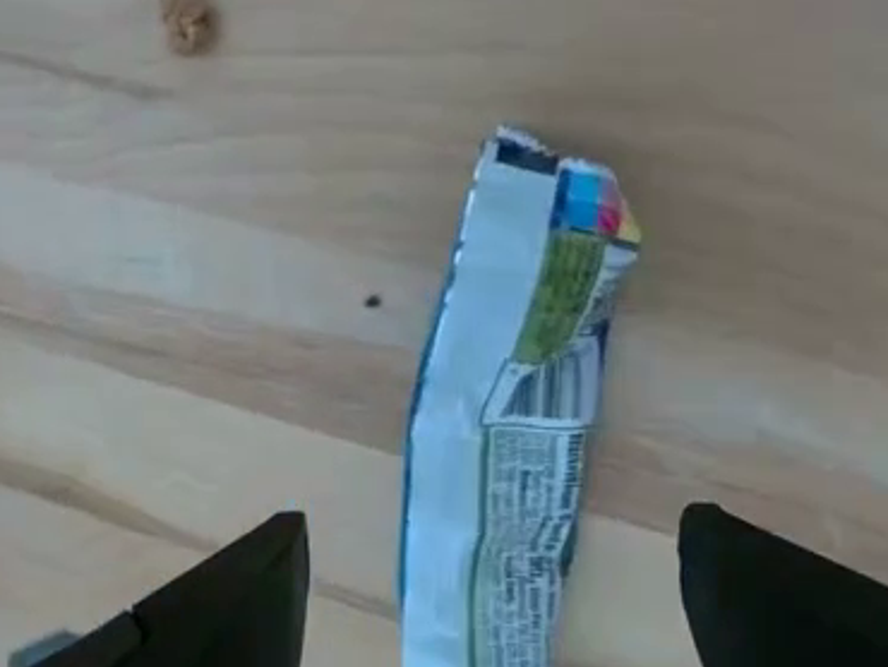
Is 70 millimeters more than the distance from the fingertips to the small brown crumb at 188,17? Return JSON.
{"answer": false}
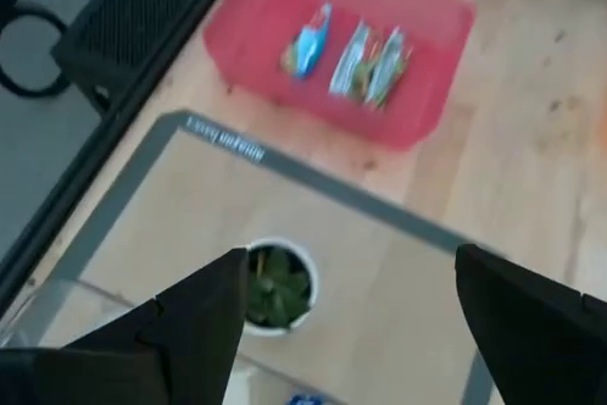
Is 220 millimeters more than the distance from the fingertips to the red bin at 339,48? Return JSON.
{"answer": false}
